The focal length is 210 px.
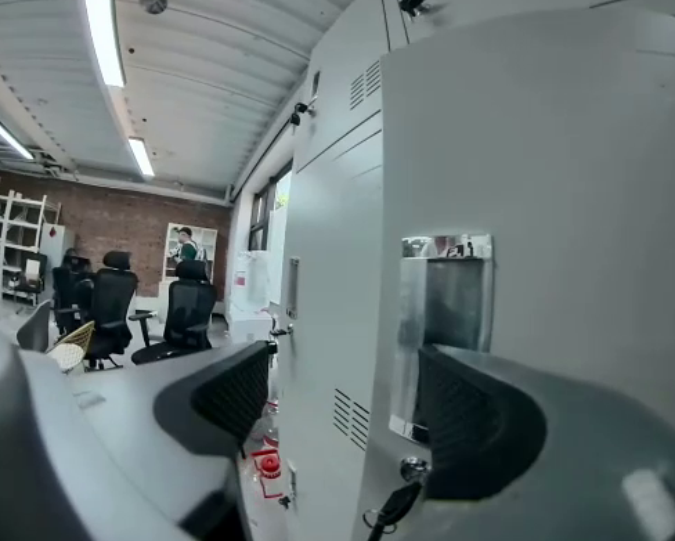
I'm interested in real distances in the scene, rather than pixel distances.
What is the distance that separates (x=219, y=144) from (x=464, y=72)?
3301 millimetres

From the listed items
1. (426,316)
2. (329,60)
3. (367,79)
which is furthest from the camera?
(329,60)

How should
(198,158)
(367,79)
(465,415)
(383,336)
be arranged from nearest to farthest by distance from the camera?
(465,415) < (383,336) < (367,79) < (198,158)

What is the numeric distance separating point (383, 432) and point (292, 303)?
243 millimetres

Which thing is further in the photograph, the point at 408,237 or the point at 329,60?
the point at 329,60

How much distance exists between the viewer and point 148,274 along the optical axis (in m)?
3.301

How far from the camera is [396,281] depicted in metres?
0.185

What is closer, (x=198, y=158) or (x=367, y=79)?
(x=367, y=79)

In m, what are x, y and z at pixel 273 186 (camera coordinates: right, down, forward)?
(-0.987, -1.263, 2.928)

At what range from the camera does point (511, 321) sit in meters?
0.107

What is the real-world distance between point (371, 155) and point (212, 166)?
392.2cm

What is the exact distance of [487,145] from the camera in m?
0.114

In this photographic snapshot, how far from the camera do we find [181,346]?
1.594m

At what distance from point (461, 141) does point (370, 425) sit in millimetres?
285

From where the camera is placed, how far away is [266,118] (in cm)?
192.2

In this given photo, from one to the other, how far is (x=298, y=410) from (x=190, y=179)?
4718 mm

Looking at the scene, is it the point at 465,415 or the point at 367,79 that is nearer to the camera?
the point at 465,415

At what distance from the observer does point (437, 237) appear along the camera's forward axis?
15.1 cm

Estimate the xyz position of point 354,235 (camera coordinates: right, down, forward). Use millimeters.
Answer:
(20, -40, 237)

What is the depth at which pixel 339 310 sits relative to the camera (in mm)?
255

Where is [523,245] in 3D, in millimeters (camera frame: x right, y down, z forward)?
(114, -12, 102)

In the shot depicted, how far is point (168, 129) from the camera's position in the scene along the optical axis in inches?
75.11

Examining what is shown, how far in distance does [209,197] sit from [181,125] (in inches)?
74.23
